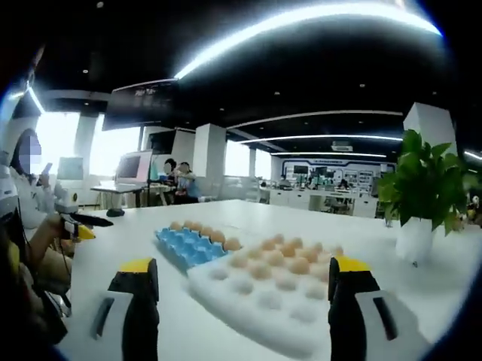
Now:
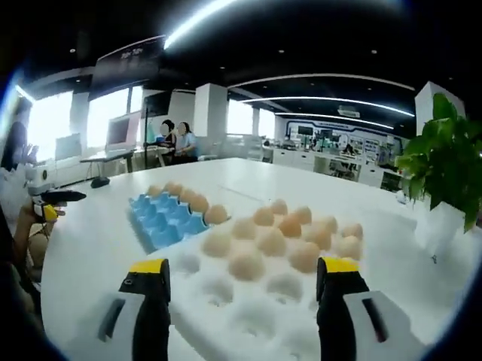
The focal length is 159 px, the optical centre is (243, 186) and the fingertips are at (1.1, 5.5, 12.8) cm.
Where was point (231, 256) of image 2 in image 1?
[249, 269]
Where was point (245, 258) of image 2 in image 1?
[259, 269]
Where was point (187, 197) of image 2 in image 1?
[207, 232]
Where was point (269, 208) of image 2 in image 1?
[271, 239]
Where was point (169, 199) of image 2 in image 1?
[191, 233]
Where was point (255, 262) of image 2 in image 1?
[266, 272]
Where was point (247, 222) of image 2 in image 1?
[257, 248]
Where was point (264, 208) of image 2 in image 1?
[268, 240]
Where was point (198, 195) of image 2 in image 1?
[216, 231]
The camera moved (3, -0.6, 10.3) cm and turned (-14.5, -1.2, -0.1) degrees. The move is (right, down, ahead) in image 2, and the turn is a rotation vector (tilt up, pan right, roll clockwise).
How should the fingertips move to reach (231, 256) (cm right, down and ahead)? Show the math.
In image 1: (249, 269)
Lens distortion: too large to triangulate
Estimated depth ≈ 17.8 cm
Right of the camera ≈ -1.4 cm
Down from the camera ≈ 8.4 cm
From the fingertips = (right, down, depth) - fingertips = (-1.4, 8.4, 17.8) - (1.1, 5.5, 12.8) = (-2.5, 2.9, 5.0) cm
Would closing now pinch that exact spot? no
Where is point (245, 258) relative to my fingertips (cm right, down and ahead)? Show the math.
In image 1: (259, 269)
Lens distortion: too large to triangulate
Estimated depth ≈ 16.4 cm
Right of the camera ≈ 0.3 cm
Down from the camera ≈ 8.0 cm
From the fingertips = (right, down, depth) - fingertips = (0.3, 8.0, 16.4) - (1.1, 5.5, 12.8) = (-0.8, 2.5, 3.6) cm
Would closing now pinch that exact spot? no
